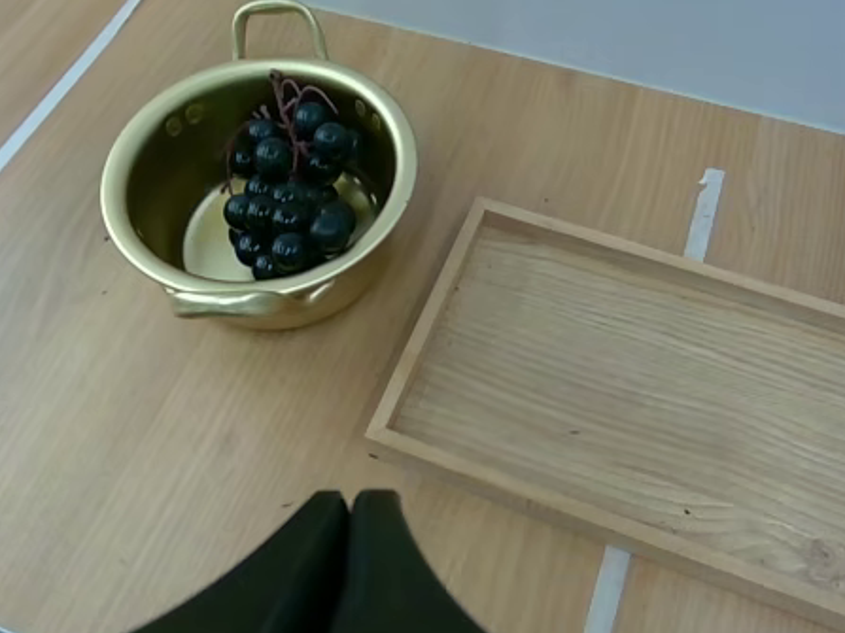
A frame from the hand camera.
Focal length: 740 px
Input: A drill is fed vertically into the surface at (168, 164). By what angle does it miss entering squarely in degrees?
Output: 80°
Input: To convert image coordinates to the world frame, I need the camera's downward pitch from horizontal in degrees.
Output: 60°
